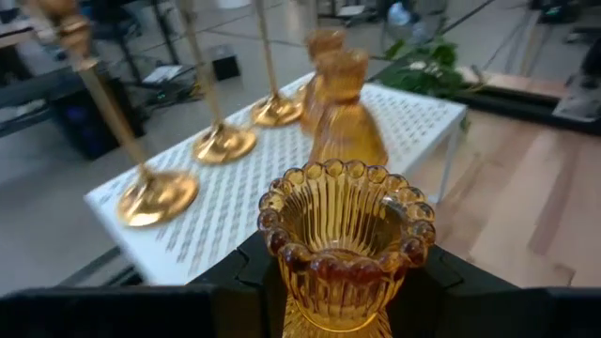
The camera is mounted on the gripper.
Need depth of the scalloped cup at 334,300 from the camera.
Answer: Approximately 0.07 m.
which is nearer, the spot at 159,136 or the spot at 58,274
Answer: The spot at 58,274.
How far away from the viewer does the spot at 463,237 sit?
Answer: Approximately 0.35 m.
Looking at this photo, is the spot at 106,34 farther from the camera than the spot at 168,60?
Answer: No.
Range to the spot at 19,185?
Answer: Approximately 2.06 m.
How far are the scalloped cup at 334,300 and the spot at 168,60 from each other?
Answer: Approximately 3.99 m.
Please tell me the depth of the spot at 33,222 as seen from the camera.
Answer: Approximately 1.75 m.
